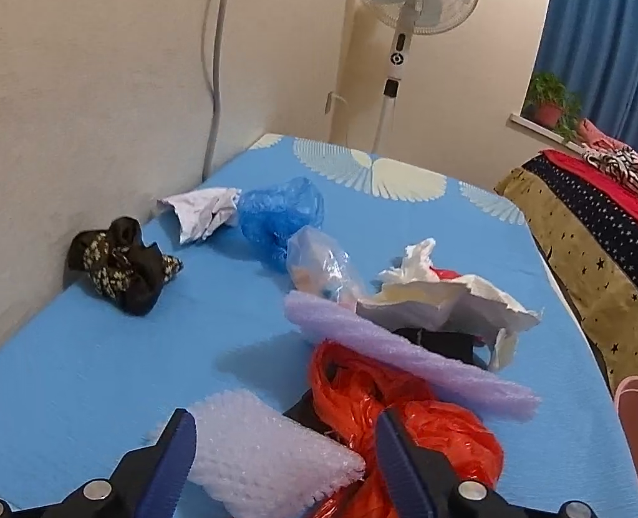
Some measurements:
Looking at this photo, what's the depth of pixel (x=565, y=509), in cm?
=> Approx. 5.8 cm.
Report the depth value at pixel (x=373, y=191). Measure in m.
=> Approx. 0.552 m.
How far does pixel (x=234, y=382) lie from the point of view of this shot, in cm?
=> Approx. 21.2 cm.
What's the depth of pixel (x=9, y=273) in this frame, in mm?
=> Approx. 184 mm.
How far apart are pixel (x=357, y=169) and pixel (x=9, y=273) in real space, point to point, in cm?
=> Approx. 51.0 cm.
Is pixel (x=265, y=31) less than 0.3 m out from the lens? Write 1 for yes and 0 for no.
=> 0
